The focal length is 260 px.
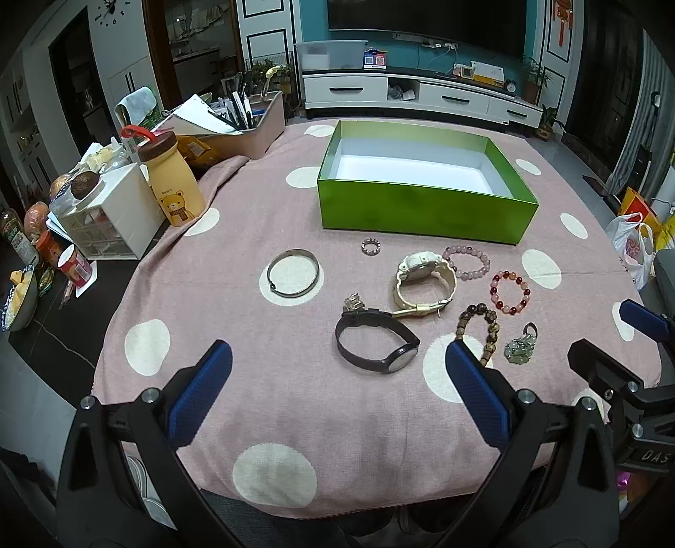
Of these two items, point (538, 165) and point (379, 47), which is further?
point (379, 47)

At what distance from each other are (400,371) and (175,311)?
9.91 inches

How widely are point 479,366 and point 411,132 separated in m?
0.419

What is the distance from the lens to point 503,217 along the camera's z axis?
0.269 m

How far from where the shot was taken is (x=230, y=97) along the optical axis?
41.3 centimetres

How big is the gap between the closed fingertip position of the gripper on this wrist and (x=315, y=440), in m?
0.118

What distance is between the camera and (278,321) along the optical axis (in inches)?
9.84

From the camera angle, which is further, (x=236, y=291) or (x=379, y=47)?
(x=379, y=47)

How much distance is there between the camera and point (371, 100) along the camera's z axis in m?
1.606

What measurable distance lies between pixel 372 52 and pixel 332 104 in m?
0.533

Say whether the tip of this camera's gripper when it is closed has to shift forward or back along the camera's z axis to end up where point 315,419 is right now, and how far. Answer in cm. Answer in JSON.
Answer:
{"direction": "forward", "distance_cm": 5.8}

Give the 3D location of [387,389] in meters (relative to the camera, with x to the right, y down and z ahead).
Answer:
(0.044, 0.106, 0.203)

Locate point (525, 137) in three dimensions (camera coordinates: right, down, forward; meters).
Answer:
(1.717, -1.185, 1.687)

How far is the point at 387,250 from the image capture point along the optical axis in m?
0.303

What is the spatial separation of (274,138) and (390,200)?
1.227 ft

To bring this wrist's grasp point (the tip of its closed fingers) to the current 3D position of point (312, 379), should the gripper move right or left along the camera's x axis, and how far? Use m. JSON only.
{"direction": "left", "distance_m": 0.022}

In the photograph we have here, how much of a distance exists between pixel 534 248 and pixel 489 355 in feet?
0.655

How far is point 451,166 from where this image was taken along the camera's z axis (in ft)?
1.394

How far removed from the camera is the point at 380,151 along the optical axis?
43.3cm

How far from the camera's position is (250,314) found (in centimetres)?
25.5

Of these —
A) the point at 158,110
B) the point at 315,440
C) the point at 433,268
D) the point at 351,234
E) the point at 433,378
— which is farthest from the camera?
the point at 158,110

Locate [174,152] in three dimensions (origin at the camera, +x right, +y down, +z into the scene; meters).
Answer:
(-0.230, -0.161, 0.288)

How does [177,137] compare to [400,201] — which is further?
[177,137]

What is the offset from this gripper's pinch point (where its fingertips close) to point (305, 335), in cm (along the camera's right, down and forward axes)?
(-3.0, 3.0, 10.9)

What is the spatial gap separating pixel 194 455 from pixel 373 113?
2.097 meters

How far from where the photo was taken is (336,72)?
1437 millimetres

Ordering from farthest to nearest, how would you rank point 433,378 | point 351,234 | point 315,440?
point 351,234
point 433,378
point 315,440
